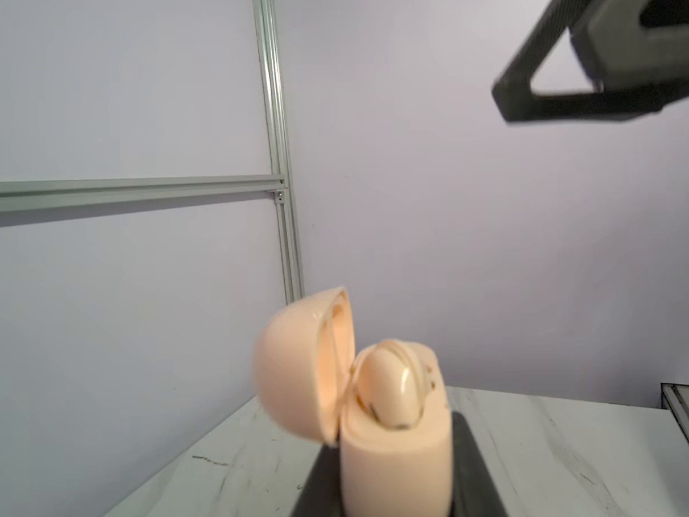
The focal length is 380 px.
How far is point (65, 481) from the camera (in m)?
0.473
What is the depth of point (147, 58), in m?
0.581
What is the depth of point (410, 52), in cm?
74.3
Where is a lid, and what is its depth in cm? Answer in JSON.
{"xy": [303, 357], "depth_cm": 7.1}
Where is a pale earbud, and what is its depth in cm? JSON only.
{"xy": [394, 383], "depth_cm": 6.9}
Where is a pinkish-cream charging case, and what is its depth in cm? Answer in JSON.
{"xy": [397, 463], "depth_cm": 6.4}
